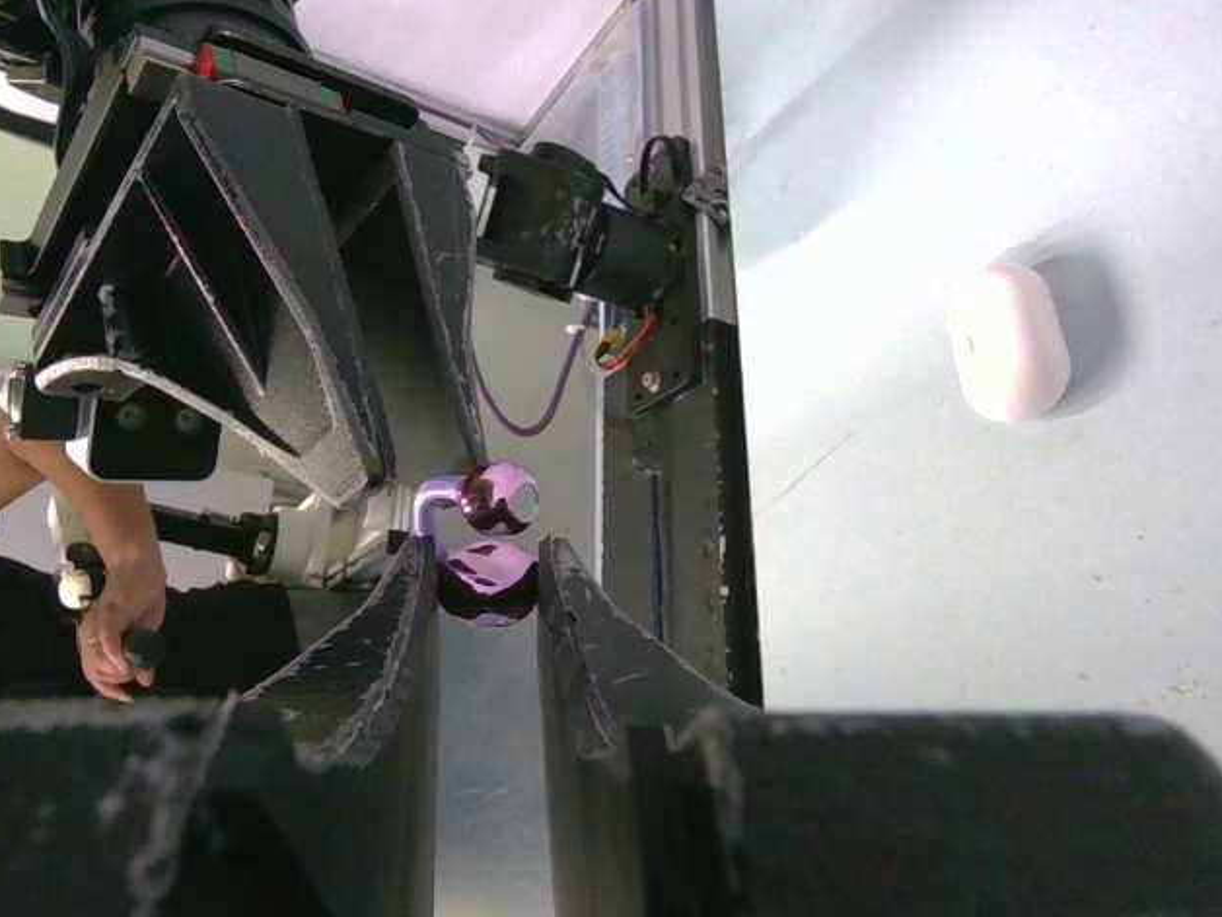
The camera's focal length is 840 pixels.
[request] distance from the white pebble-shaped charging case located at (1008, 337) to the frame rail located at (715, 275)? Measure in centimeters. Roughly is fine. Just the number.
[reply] 24
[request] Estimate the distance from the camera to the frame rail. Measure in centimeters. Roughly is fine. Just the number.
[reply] 54
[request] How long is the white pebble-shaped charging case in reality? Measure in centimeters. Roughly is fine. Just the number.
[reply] 6
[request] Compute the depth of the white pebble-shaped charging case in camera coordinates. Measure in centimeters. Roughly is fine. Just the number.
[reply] 32
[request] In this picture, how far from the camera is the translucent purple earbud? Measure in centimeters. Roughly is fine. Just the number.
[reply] 12
